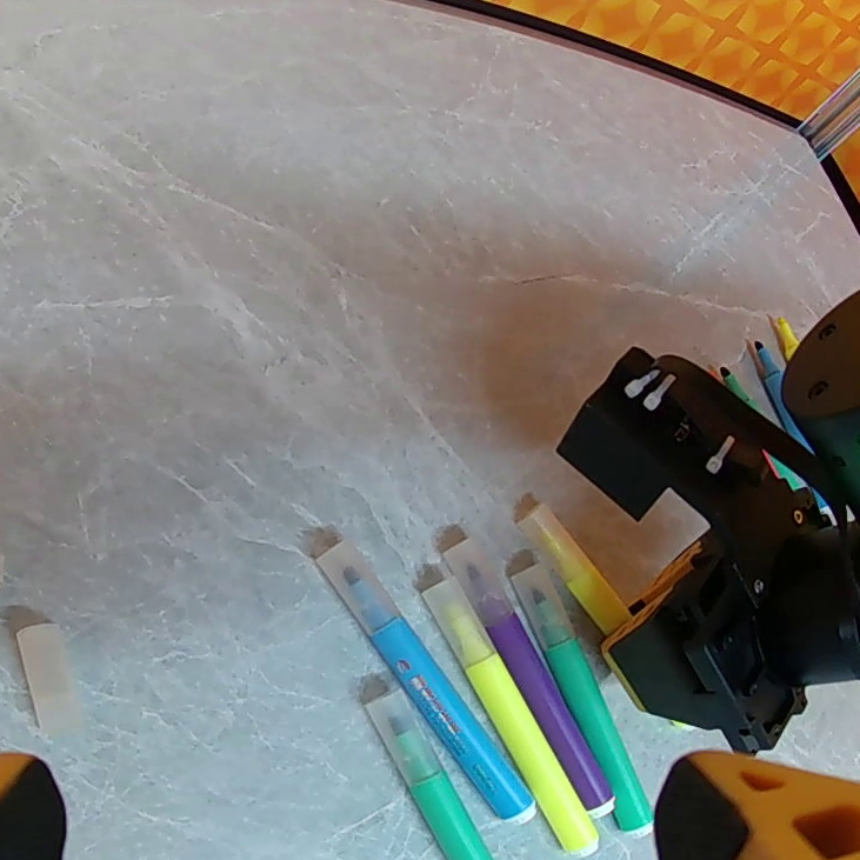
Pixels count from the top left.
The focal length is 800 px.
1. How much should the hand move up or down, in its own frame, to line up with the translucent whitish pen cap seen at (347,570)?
4.3 in down
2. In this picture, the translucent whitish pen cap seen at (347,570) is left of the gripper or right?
right
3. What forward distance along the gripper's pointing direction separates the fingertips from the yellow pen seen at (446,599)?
6.8 in
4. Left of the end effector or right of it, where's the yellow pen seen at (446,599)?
right
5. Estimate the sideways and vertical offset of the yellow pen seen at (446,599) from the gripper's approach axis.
2.2 in right and 5.0 in down
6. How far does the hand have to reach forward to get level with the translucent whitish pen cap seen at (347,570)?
6.9 in
